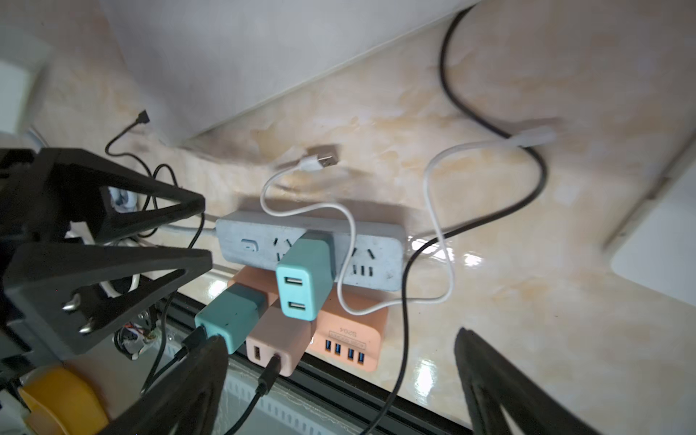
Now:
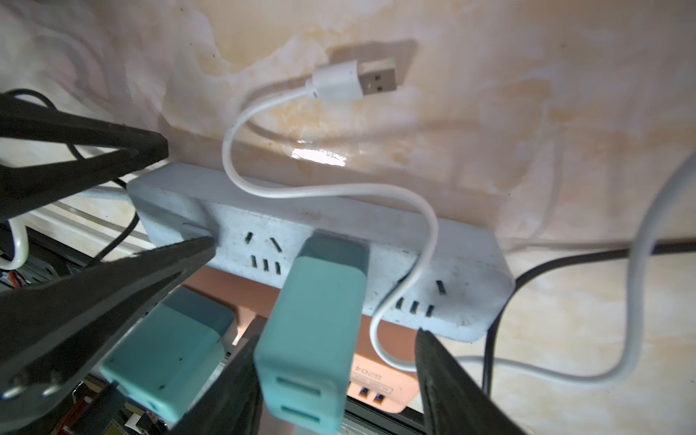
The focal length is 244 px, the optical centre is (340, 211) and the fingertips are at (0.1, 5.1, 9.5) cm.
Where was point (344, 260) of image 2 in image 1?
[316, 240]
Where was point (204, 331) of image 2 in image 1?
[249, 302]
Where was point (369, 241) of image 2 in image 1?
[332, 232]
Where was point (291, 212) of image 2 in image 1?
[296, 224]
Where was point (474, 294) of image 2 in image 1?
[387, 255]
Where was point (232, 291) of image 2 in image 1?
[265, 284]
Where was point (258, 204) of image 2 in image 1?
[278, 222]
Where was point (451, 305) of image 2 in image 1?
[379, 264]
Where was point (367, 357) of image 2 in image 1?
[343, 317]
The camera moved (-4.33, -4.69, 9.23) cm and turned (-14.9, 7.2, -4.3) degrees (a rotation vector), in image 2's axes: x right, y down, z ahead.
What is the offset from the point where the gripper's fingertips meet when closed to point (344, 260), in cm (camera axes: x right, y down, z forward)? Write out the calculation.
Same point in image 1: (316, 240)
Lens distortion: small
Corrected for the turn = (316, 240) rotated by (14.9, -7.2, 4.3) degrees = (284, 173)
Shift in y = 173 - 260 = -87 px
Pixels from centre = 173 - 211 = -38 px
Depth = (focal length * move down - pixels from centre * move ahead) / shift = (244 * (-4.69) - (-38) * 9.23) / (-87) = (-1144.36 - (-350.74)) / (-87) = -793.62 / (-87) = 9.1 cm
Right of the camera = (x - centre x) * depth / focal length = (344 - 340) * 9.1 / 244 = 0.1 cm
Down from the camera = (y - centre y) * depth / focal length = (260 - 211) * 9.1 / 244 = 1.8 cm
Offset = (right, down, depth) - fingertips = (0.1, 1.8, 9.1) - (0.1, 5.1, 9.5) = (0.0, -3.3, -0.4) cm
Would closing now pinch that exact spot? no
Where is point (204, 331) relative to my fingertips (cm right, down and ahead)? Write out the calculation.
Same point in image 1: (249, 302)
Lens distortion: small
Corrected for the turn = (249, 302) rotated by (14.9, -7.2, 4.3) degrees = (214, 230)
Shift in y = 230 - 331 = -101 px
Pixels from centre = 230 - 211 = 19 px
Depth = (focal length * move down - pixels from centre * move ahead) / shift = (244 * (-4.69) - 19 * 9.23) / (-101) = (-1144.36 - 175.37) / (-101) = -1319.73 / (-101) = 13.1 cm
Right of the camera: about -7.3 cm
Down from the camera: about 6.1 cm
Offset = (right, down, depth) - fingertips = (-7.3, 6.1, 13.1) - (0.1, 5.1, 9.5) = (-7.4, 1.0, 3.6) cm
Would closing now pinch that exact spot? no
